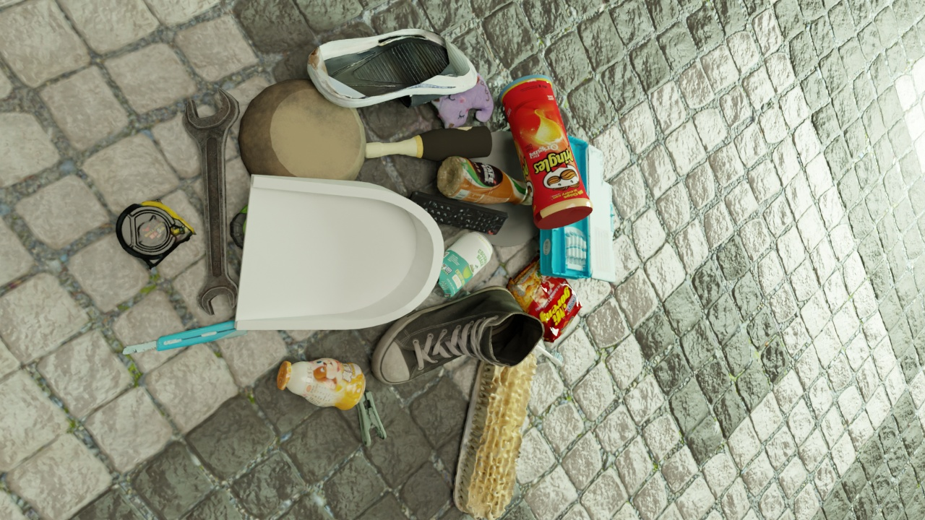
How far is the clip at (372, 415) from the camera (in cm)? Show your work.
Opposite edges: (365, 390), (383, 439)
True span across the view ≈ 7.1 cm
Span in pixels = √((383 - 365)² + (439 - 390)²) = 52 px
Focal length ≈ 660 px
Distance = focal length · true span / span in pixels = 660 · 7.1 / 52 = 90.1 cm
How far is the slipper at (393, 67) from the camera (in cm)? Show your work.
Opposite edges: (313, 83), (468, 58)
True span across the view ≈ 21.0 cm
Span in pixels = √((468 - 313)² + (83 - 58)²) = 157 px
Distance = focal length · true span / span in pixels = 660 · 21.0 / 157 = 88.3 cm
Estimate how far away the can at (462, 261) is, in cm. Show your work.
Opposite edges: (438, 284), (485, 237)
True span across the view ≈ 9.8 cm
Span in pixels = √((485 - 438)² + (284 - 237)²) = 66 px
Distance = focal length · true span / span in pixels = 660 · 9.8 / 66 = 98.0 cm
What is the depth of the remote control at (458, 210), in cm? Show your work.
Opposite edges: (408, 197), (506, 220)
True span across the view ≈ 14.5 cm
Span in pixels = √((506 - 408)² + (220 - 197)²) = 101 px
Distance = focal length · true span / span in pixels = 660 · 14.5 / 101 = 94.8 cm
